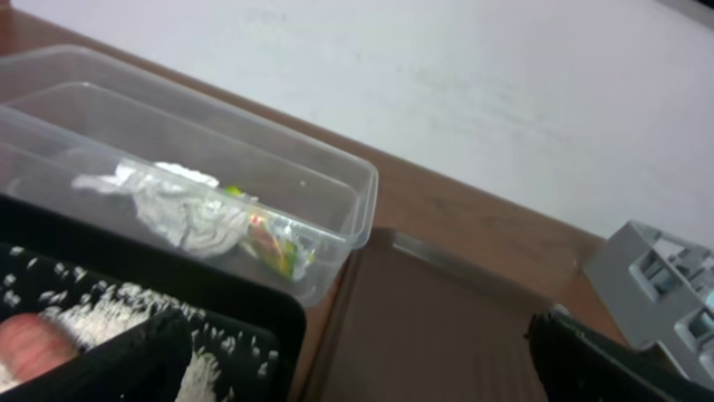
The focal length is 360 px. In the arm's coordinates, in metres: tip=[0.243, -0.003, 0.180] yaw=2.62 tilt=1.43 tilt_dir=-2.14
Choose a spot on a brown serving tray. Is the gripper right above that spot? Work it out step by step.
Brown serving tray: pixel (425, 342)
Spot straight below the gripper: below the image
Gap right in the image: about 0.142 m
Gap up in the image: about 0.148 m
Image right, in the arm's axes = (cos(yaw), sin(yaw)) = (cos(2.62), sin(2.62)) = (-0.867, 0.498)
Image up, in the arm's axes = (-sin(yaw), cos(yaw)) = (-0.498, -0.867)
Move = gap right * image right + gap up * image up = 0.142 * (-0.867, 0.498) + 0.148 * (-0.498, -0.867) = (-0.197, -0.058) m
Goal = tip + move = (0.243, -0.003) + (-0.197, -0.058) = (0.046, -0.061) m
Distance to move = sqrt((-0.197)^2 + (-0.058)^2) = 0.205 m
Lined up (within 0.02 m)? 0.205 >= 0.02, so no
